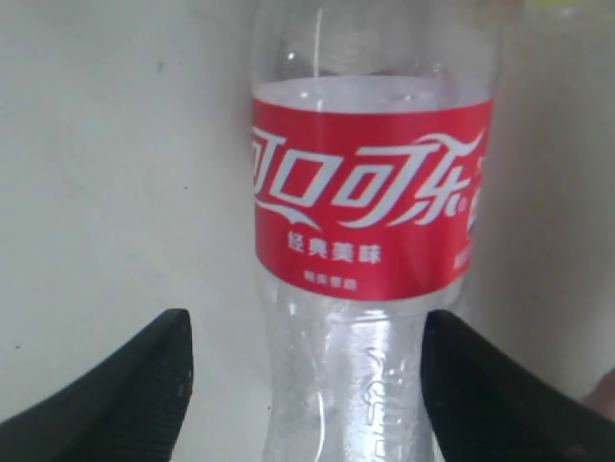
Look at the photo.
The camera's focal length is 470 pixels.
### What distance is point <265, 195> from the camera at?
12.2 cm.

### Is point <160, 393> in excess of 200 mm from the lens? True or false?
False.

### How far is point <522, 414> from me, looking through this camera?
7.4 cm.

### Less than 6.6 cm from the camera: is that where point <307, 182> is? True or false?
False.

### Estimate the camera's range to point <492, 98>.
14.9 cm.

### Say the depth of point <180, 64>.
15.4 cm.

